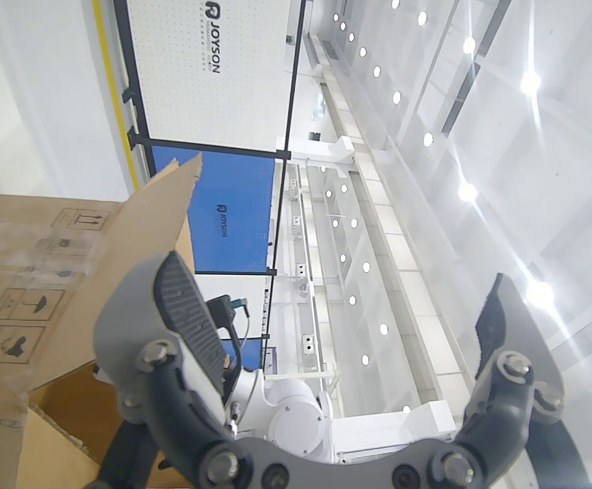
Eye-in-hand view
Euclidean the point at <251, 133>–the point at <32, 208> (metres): 2.256
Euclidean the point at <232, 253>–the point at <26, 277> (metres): 3.043
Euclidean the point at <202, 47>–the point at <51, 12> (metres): 0.824
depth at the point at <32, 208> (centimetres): 36.3
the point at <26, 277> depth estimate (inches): 11.9
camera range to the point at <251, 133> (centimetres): 246.8
